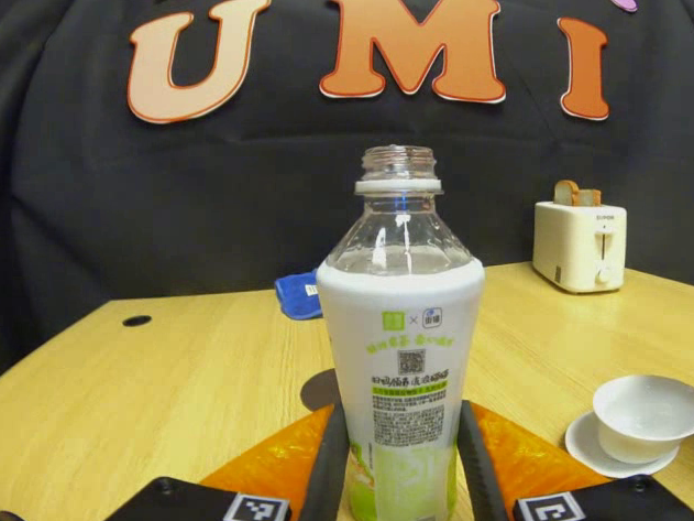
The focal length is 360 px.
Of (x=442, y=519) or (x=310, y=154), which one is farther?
(x=310, y=154)

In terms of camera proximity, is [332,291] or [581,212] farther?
[581,212]

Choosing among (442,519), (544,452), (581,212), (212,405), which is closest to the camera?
(544,452)

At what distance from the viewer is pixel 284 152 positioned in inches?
22.22

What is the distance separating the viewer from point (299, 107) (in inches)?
21.29

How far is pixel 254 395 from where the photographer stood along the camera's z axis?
0.307 m

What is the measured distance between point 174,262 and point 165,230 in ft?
0.228

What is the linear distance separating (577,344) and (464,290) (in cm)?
33.6

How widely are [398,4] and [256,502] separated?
0.749 metres

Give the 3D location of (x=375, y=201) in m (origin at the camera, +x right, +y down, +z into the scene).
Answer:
(0.009, -0.021, 0.110)

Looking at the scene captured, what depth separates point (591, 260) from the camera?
0.465 meters

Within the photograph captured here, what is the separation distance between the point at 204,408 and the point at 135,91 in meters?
0.624

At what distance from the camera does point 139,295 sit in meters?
0.621

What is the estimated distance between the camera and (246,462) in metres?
0.096

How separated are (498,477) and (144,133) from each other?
27.55 inches

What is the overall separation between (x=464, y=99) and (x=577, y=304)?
0.447 m

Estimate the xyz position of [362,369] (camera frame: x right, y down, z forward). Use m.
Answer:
(0.004, 0.038, 0.104)

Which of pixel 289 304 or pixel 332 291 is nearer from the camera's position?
pixel 332 291

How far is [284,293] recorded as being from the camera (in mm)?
578

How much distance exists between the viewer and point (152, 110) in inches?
20.50

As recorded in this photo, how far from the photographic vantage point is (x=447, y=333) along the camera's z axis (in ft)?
0.316

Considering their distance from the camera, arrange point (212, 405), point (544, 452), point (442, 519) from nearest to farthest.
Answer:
point (544, 452), point (442, 519), point (212, 405)

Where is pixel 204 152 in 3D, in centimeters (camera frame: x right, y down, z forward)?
(-25.3, -20.8, 55.0)
